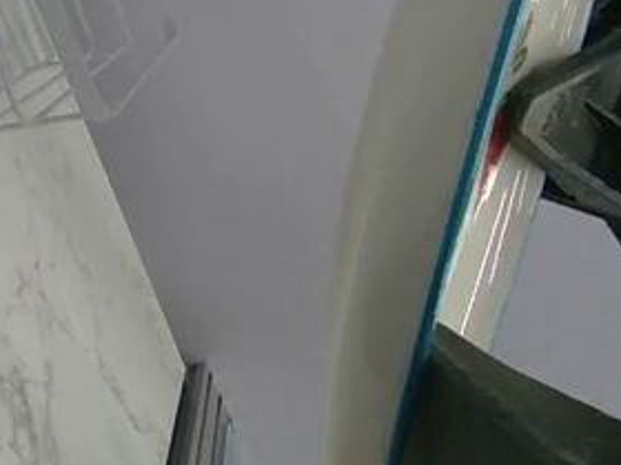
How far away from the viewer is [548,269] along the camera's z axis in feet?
2.876

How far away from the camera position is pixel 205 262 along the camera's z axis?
34.59 inches

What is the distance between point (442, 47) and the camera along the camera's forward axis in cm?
11.2

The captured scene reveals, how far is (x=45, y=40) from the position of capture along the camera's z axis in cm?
70.3

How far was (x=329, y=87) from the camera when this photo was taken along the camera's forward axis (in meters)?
0.823

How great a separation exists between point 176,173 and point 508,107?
0.607 metres

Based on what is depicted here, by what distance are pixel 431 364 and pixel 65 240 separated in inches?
21.13

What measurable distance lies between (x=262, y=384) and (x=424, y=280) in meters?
0.837

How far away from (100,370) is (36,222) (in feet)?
0.390

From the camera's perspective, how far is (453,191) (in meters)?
0.111

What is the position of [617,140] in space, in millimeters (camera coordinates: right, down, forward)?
(100, -31, 307)

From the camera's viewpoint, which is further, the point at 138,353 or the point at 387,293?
the point at 138,353

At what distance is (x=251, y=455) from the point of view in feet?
3.162

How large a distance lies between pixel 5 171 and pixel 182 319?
15.20 inches

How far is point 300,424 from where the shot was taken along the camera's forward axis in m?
0.952

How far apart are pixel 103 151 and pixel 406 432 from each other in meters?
0.748

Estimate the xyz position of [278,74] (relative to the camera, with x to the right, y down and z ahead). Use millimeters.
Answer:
(-32, -148, 816)

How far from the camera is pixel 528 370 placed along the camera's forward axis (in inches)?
36.18

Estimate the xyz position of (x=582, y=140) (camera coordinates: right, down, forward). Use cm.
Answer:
(8.5, -3.0, 29.3)
